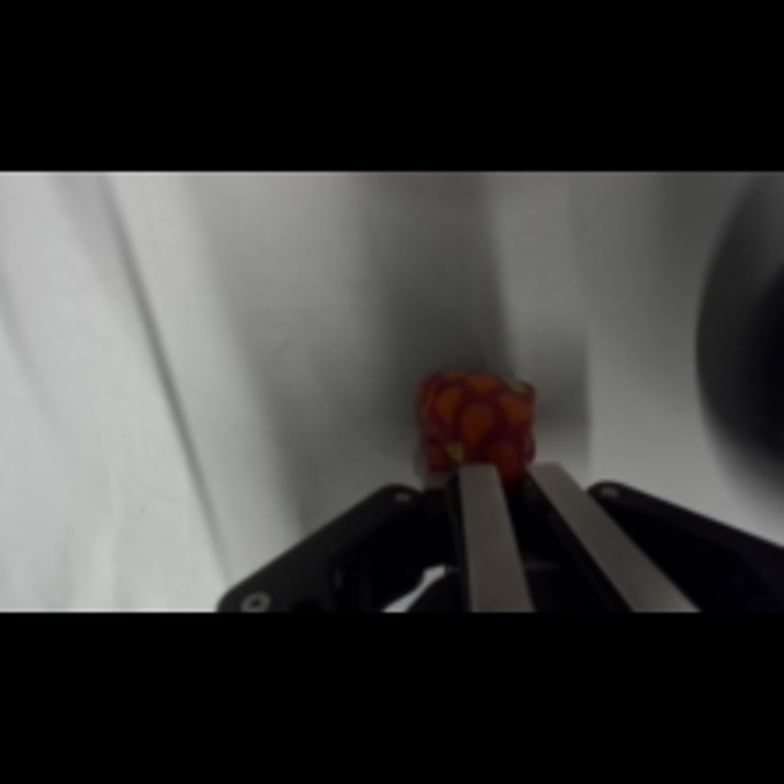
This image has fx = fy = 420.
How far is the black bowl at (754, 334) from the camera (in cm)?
17.6
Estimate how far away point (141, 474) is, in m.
0.186
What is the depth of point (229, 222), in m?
0.162
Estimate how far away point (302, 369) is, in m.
0.176
